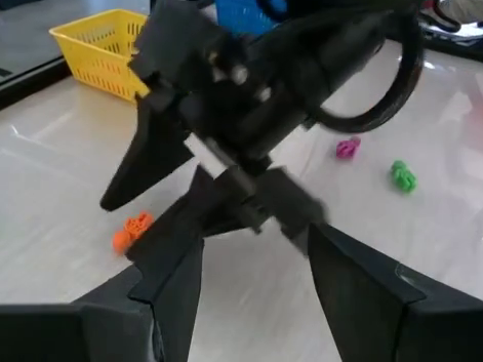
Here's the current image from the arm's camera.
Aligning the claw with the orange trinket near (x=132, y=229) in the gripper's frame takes 0.079 m left and 0.063 m down.
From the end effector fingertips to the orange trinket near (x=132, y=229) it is 0.158 m.
